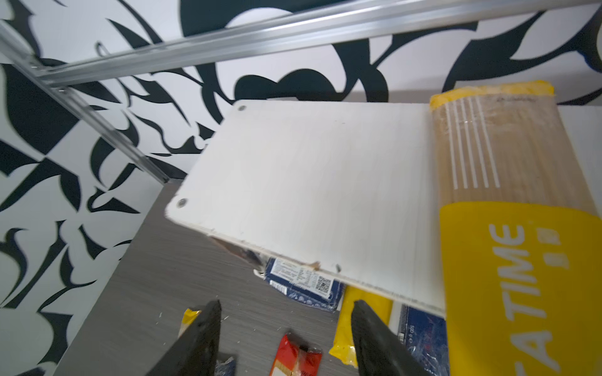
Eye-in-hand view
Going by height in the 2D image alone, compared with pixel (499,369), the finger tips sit higher.
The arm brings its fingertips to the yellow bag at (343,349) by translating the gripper 0.097 metres right, 0.296 metres down and 0.142 metres forward.
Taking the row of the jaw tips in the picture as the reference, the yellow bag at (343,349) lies below it.
